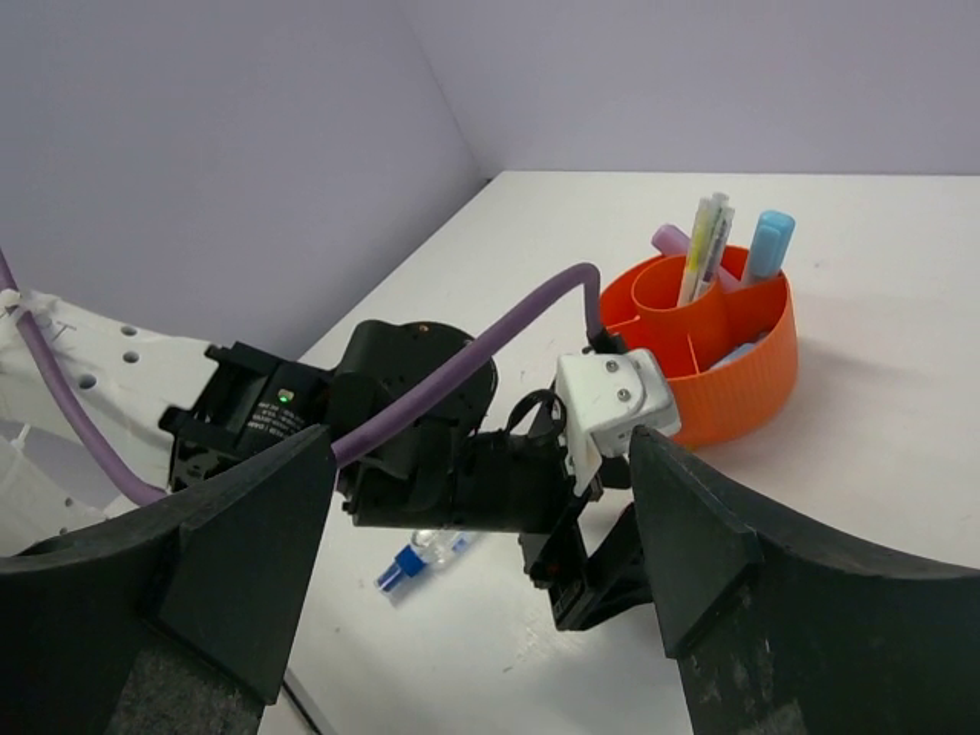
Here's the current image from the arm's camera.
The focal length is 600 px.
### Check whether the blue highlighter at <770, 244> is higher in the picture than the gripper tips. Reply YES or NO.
YES.

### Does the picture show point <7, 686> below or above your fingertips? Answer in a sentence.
Point <7, 686> appears below the fingertips in the picture.

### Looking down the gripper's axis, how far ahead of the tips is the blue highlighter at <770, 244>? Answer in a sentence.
Only counting the approach direction, the blue highlighter at <770, 244> is forward of the fingertip plane by 0.238 m.

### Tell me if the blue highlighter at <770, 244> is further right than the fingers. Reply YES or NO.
YES

